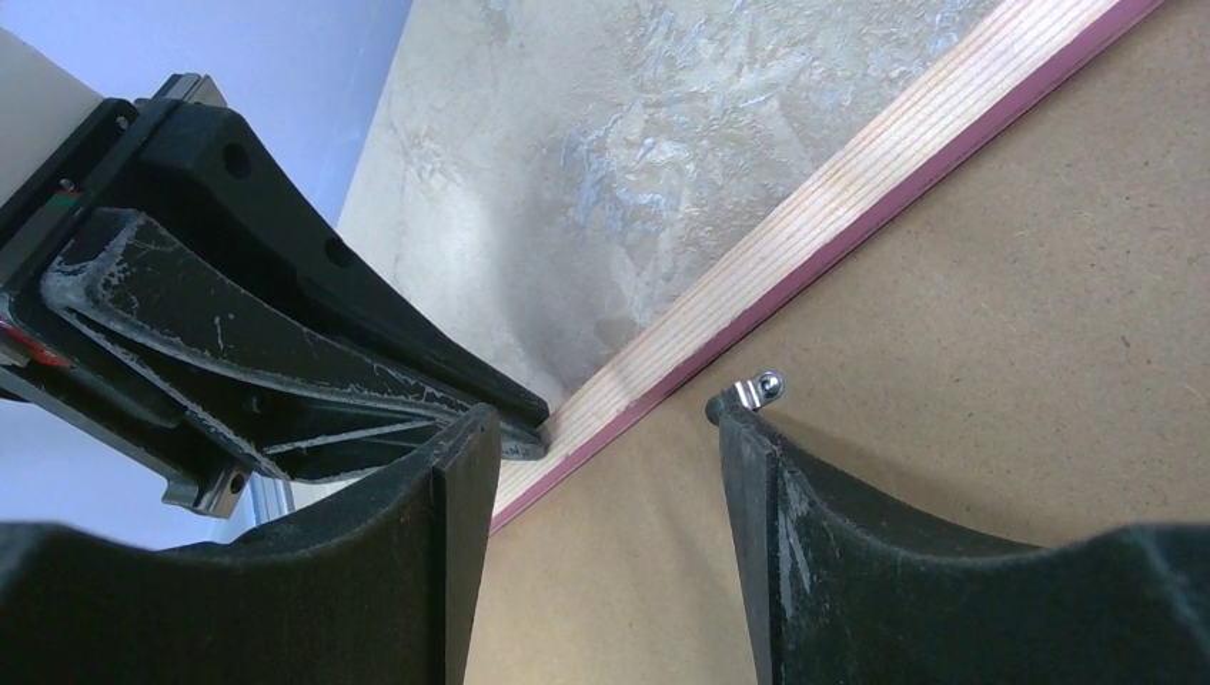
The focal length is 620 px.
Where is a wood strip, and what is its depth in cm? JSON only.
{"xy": [1039, 36], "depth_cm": 10.6}
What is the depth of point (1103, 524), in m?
0.101
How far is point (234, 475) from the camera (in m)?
0.182
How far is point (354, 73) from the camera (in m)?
0.415
